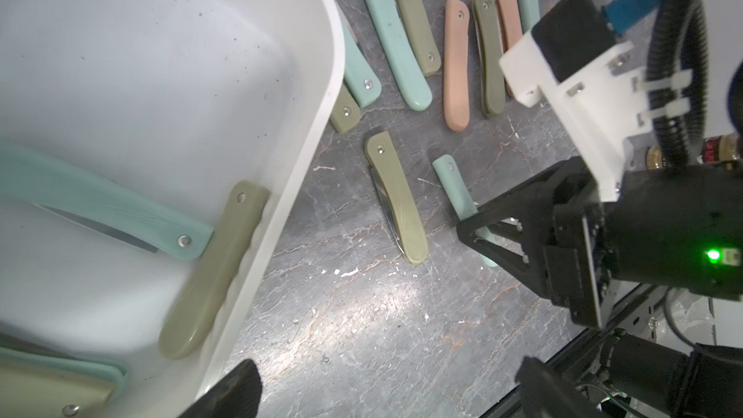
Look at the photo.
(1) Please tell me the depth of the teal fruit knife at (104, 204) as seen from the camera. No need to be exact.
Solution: It's about 6 inches away.
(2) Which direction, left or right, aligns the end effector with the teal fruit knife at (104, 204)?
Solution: I'm going with left.
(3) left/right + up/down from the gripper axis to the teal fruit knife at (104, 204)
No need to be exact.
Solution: It's 6 inches to the left and 1 inch up in the gripper's frame.
